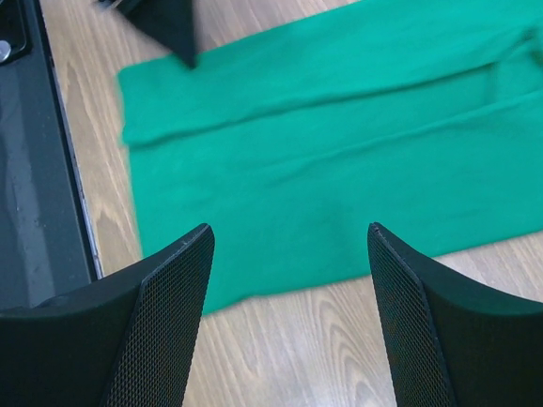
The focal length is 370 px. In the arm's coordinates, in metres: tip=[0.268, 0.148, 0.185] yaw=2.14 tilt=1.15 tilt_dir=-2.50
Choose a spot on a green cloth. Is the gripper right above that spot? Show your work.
Green cloth: at (430, 111)
Where the gripper would land: (328, 259)
Gap right in the image ≈ 0.095 m
Gap up in the image ≈ 0.126 m
Image right, in the arm's axes = (cos(yaw), sin(yaw)) = (cos(2.14), sin(2.14)) = (-0.539, 0.842)
Image up, in the arm's axes = (-sin(yaw), cos(yaw)) = (-0.842, -0.539)
Move = gap right · image right + gap up · image up = 0.095 · (-0.539, 0.842) + 0.126 · (-0.842, -0.539) = (-0.157, 0.012) m
Target = tip + move = (0.268, 0.148) + (-0.157, 0.012) = (0.111, 0.160) m
Distance to move = √((-0.157)² + 0.012²) = 0.157 m
Lined up (within 0.02 m)? 0.157 ≥ 0.02, so no
